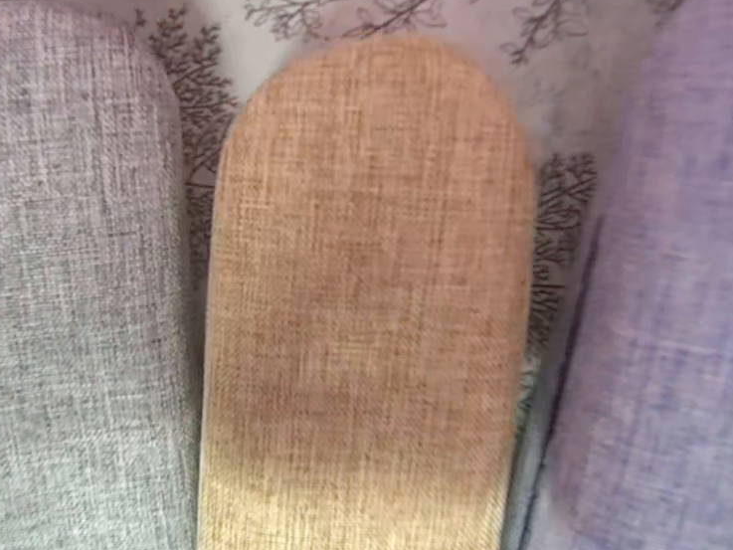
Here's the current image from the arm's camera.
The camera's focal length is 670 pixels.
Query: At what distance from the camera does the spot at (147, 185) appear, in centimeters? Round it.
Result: It's 13cm away.
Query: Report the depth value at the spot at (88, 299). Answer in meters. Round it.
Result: Looks like 0.13m.
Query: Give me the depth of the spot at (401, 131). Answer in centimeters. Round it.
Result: 12cm, roughly.
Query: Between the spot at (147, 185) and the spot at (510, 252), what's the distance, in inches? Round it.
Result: 3in or so.
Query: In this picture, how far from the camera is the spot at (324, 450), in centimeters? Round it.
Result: Close to 13cm.
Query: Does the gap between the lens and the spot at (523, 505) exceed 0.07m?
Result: yes
